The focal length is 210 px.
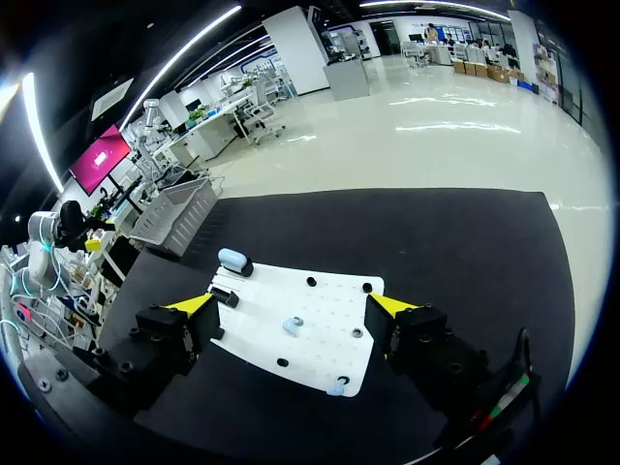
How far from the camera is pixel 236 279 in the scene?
34.4 centimetres

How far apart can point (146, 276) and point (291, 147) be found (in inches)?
93.74

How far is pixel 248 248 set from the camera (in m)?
0.392

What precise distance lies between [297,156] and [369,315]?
2.345 metres

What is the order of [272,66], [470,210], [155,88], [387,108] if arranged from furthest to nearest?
1. [272,66]
2. [155,88]
3. [387,108]
4. [470,210]

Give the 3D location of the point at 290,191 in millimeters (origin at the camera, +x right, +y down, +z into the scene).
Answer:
(-77, -321, 1868)

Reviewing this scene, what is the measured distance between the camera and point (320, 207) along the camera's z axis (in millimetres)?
395

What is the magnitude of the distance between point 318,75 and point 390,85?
5.717 ft

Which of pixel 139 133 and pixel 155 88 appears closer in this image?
pixel 139 133

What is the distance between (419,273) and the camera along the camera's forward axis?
0.236m

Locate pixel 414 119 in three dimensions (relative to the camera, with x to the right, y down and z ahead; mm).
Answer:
(1404, -1297, 1957)

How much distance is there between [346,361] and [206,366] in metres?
0.218

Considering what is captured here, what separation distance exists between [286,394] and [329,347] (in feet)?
0.283

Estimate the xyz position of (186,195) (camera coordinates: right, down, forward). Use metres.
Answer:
(-0.394, -0.109, 0.641)

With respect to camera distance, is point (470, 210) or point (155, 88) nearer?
point (470, 210)

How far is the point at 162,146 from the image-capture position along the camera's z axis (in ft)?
11.662

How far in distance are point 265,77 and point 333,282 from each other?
5.284m

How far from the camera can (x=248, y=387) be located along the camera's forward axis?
21.1 centimetres

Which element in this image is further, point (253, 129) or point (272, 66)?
point (272, 66)

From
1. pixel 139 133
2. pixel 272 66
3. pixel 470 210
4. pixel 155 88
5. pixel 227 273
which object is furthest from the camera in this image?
pixel 272 66

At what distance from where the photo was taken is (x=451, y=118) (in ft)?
5.607

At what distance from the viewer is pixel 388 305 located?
0.089 m

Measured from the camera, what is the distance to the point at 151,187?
221.9 cm
